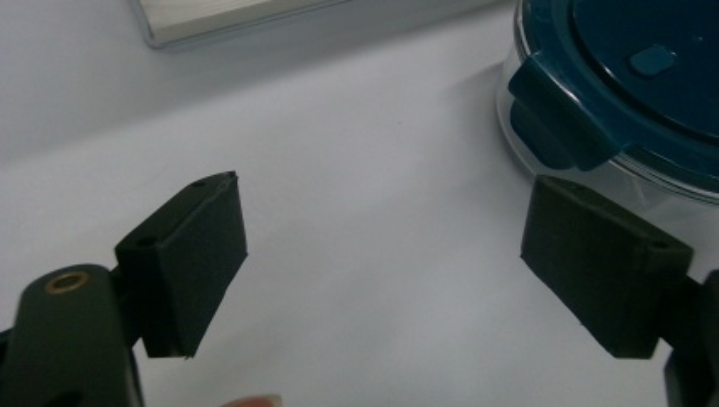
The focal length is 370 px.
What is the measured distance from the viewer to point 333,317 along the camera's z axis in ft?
0.511

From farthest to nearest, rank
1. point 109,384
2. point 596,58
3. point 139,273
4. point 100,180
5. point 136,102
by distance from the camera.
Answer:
point 136,102
point 100,180
point 596,58
point 139,273
point 109,384

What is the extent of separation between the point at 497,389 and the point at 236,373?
0.347ft

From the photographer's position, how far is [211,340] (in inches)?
5.75

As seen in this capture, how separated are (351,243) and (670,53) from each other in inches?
6.07

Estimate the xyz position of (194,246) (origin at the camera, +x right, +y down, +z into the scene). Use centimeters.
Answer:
(-3.6, 0.9, 7.9)

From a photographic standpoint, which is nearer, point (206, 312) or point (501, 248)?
point (206, 312)

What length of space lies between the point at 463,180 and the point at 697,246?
0.130 metres

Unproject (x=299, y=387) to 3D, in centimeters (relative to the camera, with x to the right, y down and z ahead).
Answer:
(-2.3, 7.1, 14.3)

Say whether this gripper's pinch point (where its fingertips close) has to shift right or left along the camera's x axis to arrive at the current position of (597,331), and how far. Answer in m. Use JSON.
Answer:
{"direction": "right", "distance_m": 0.047}

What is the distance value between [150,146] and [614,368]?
0.239 m

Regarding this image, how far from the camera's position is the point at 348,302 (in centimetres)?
16.0

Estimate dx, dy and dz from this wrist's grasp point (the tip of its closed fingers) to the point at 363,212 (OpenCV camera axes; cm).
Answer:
(-0.3, 0.9, 7.2)

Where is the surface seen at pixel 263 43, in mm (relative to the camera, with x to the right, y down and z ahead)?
(-58, -97, 221)

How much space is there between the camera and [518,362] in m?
0.157

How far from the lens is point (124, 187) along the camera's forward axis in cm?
17.0

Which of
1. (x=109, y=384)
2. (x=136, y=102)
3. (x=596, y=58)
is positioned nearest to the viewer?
(x=109, y=384)

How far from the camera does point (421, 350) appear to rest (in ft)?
0.507

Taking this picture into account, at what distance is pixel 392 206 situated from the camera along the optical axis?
183mm

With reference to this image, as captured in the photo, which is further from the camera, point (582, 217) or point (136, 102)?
point (136, 102)

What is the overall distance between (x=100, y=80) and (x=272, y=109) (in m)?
0.092

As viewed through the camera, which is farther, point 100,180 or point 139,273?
point 100,180

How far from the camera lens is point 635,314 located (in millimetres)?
73

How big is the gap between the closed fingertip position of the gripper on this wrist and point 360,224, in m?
0.071

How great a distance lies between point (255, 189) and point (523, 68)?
129 millimetres

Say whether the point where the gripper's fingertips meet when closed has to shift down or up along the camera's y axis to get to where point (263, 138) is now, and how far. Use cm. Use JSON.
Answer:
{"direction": "up", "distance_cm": 2.9}

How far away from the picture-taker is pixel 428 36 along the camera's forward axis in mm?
242
